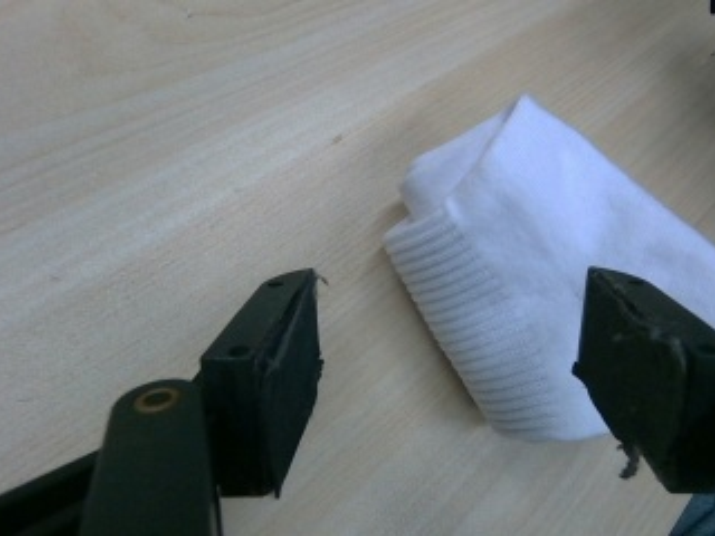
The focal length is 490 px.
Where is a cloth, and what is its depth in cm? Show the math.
Position in the image: (530, 213)
Edge pixels: (445, 351), (677, 217)
Size in pixels = √((677 - 445)² + (351 - 217)²) = 268 px
True size ≈ 8.0 cm
Distance from the camera = focal length × true size / size in pixels = 490 × 8.0 / 268 = 14.6 cm
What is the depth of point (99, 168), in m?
0.137
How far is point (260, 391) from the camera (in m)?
0.066
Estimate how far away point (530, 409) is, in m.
0.139
